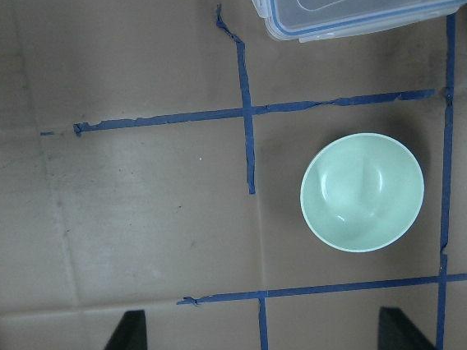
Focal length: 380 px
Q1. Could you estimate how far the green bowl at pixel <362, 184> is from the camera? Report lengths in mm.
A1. around 460mm

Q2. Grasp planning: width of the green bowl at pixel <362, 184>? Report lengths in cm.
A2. around 13.1cm

